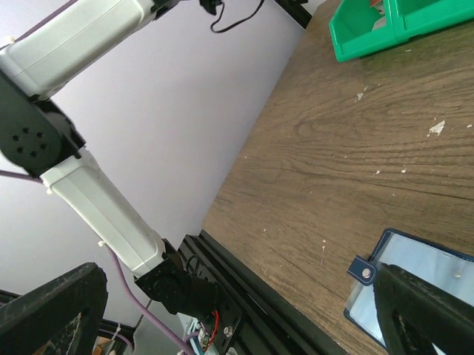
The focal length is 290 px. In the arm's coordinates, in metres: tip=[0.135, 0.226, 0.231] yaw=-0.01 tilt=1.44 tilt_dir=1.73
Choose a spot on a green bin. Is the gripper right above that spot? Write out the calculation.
Green bin: at (410, 18)
Where the gripper would land: below the picture
Offset right in the picture: about 0.153 m
Offset up in the picture: about 0.375 m
Picture right, in the arm's axes = (cos(yaw), sin(yaw)) = (cos(-0.01), sin(-0.01)) = (1.000, -0.010)
Picture up, in the arm's axes = (-sin(yaw), cos(yaw)) = (0.010, 1.000)
Move = offset right * picture right + offset up * picture up = 0.153 * (1.000, -0.010) + 0.375 * (0.010, 1.000) = (0.157, 0.373) m
Goal = tip + move = (0.135, 0.226) + (0.157, 0.373) = (0.292, 0.599) m
Length of the move = sqrt(0.157^2 + 0.373^2) = 0.405 m
Lined up (within 0.02 m)? 0.405 >= 0.02, so no
